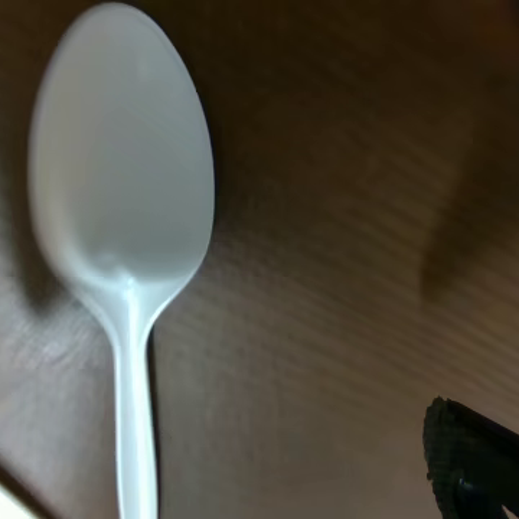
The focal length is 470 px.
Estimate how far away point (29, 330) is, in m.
0.120
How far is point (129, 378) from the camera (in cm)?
12.6
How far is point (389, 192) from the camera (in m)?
0.104
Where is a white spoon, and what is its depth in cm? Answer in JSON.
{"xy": [120, 152], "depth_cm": 9.9}
